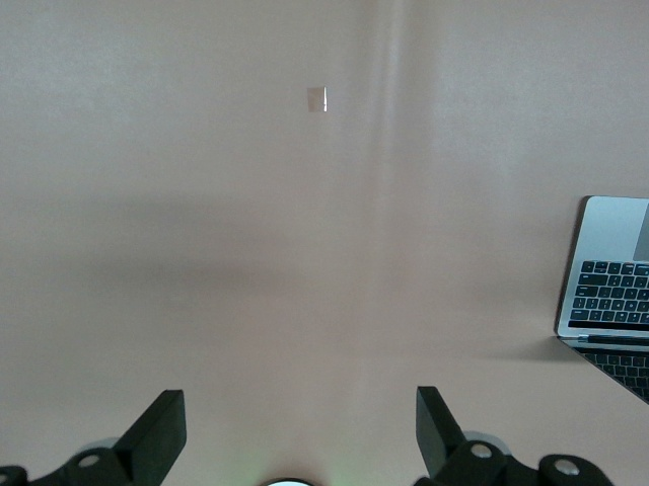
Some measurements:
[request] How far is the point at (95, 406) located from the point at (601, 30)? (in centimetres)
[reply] approx 88.6 cm
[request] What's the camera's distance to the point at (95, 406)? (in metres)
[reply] It's 0.619 m away.
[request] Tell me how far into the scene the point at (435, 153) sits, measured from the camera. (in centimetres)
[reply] About 51.7 cm from the camera.
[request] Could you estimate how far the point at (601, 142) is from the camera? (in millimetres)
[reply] 512 mm or so.
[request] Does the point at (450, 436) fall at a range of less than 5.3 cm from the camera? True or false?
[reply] false
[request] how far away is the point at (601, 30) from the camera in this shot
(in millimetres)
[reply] Roughly 478 mm.
